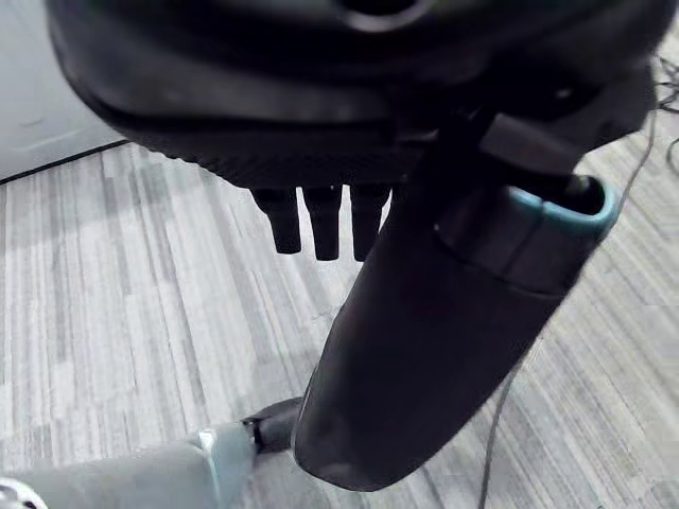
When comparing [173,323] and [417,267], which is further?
[173,323]

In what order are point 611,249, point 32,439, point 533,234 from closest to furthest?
point 533,234
point 32,439
point 611,249

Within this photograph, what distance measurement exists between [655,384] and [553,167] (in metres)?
0.793

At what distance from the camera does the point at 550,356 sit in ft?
1.996

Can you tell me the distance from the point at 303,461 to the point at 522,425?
0.531 meters

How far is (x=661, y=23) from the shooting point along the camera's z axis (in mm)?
71

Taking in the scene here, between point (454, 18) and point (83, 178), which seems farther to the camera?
point (83, 178)

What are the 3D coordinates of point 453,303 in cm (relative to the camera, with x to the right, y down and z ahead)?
(2.6, 1.0, 8.4)

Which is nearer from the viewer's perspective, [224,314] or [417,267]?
[417,267]

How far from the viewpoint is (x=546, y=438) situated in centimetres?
55.6

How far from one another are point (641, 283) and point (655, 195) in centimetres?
24.8

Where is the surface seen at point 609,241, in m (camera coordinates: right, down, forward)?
(0.564, -0.058, 0.708)

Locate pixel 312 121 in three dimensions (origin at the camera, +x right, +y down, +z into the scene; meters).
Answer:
(-0.007, -0.024, 0.052)

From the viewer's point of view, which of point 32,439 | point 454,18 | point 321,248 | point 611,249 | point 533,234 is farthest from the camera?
point 611,249

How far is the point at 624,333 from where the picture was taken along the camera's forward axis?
0.634m

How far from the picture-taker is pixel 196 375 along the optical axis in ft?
1.935

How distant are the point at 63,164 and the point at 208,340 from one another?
2.062ft

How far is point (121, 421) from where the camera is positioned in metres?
0.562

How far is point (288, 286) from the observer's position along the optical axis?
647 millimetres

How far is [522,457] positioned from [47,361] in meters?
0.890

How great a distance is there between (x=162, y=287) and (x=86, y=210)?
1.005ft

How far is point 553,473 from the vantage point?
21.13 inches

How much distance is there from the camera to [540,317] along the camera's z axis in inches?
3.23
